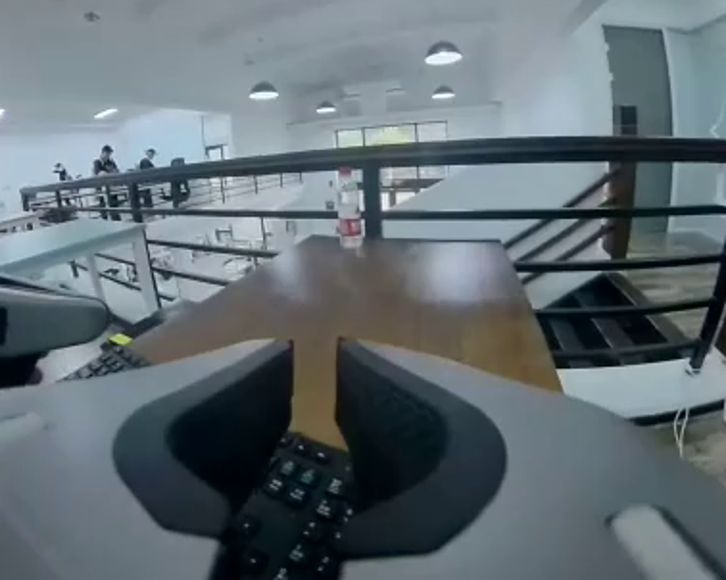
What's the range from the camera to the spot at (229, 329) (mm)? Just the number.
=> 463
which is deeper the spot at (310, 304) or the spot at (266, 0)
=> spot at (266, 0)
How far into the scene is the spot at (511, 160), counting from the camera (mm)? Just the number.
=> 782
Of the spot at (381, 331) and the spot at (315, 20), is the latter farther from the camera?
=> Yes
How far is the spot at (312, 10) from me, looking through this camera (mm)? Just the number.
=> 3137
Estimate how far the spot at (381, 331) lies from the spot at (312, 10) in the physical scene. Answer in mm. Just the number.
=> 5198
